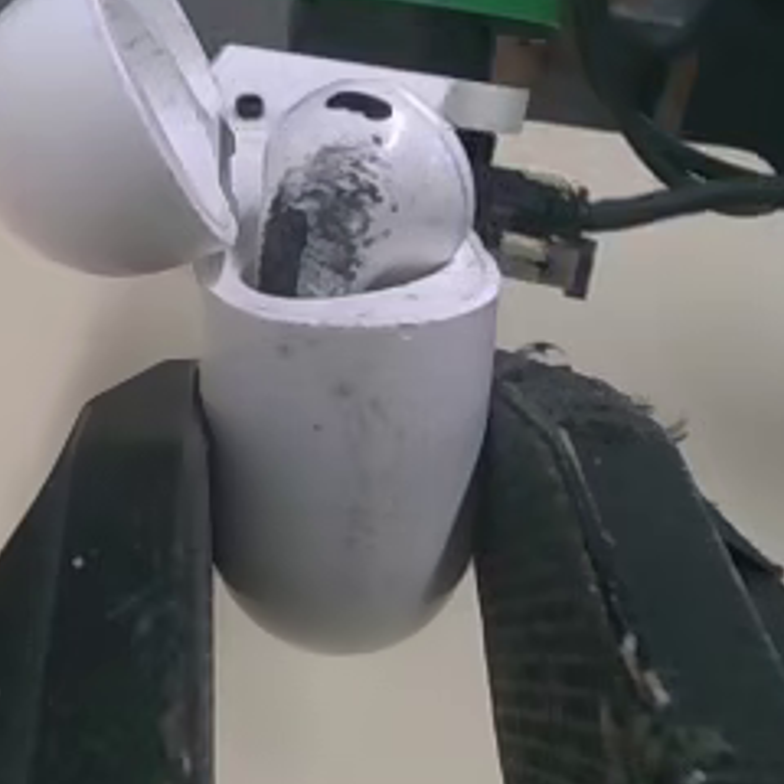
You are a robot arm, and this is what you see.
- gripper opening for the earbud: 13 mm
- camera depth of the earbud: 82 mm
